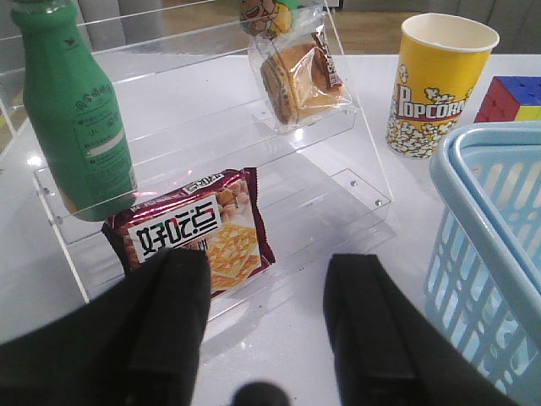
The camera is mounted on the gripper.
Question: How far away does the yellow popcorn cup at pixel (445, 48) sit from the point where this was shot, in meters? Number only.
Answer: 0.499

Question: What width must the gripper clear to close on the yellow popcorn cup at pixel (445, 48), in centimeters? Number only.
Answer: 10.0

